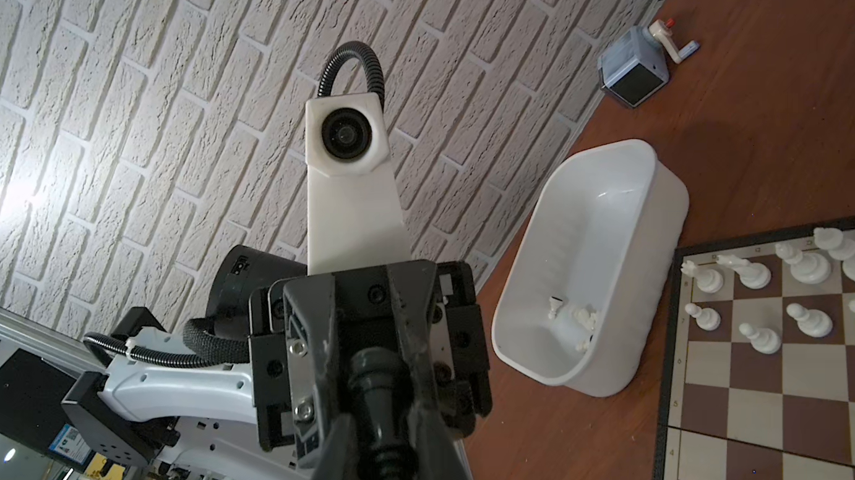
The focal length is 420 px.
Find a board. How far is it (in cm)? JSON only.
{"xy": [828, 465], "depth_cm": 23.2}
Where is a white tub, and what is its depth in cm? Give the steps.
Location: (609, 213)
Endpoints: (523, 239), (663, 285)
Size in pixels = sqrt((663 - 523)**2 + (285 - 239)**2) = 147 px
True size ~ 16.4 cm
Distance = focal length * true size / size in pixels = 420 * 16.4 / 147 = 46.9 cm
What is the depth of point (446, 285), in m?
0.194
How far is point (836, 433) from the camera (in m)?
0.234
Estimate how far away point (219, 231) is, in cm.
72.4
